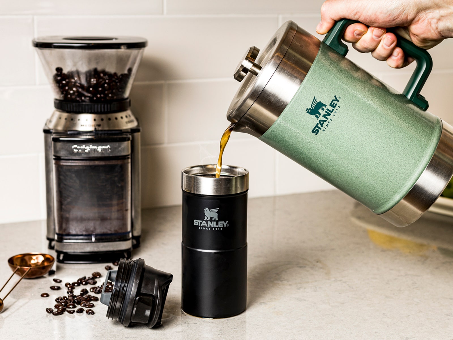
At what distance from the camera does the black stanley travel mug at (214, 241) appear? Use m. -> 0.877 metres
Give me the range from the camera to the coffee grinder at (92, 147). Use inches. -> 39.8 inches
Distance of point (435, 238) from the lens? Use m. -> 1.164 metres
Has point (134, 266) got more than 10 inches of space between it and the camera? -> yes
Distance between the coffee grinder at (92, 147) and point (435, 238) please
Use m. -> 0.496 metres
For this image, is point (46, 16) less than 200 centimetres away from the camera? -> yes
